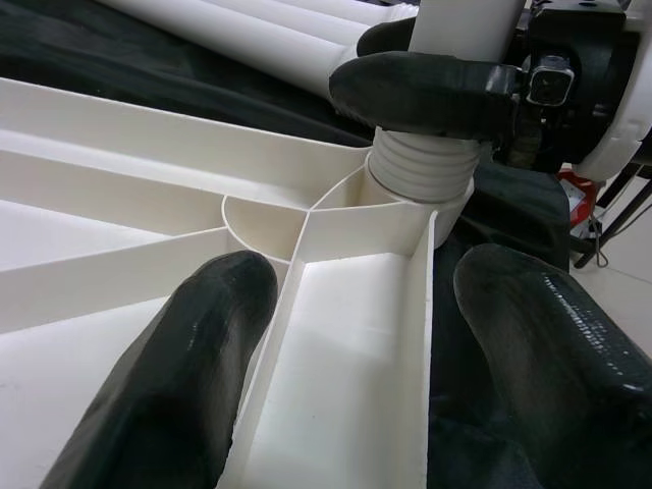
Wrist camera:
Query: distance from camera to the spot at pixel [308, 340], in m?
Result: 0.157 metres
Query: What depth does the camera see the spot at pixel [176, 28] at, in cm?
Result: 31.8 centimetres
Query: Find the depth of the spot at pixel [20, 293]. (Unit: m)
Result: 0.144 metres
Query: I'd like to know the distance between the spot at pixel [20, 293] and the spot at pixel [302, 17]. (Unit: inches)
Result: 11.2 inches
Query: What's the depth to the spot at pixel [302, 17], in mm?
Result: 329 millimetres
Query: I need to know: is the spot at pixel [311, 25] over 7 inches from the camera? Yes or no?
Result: yes
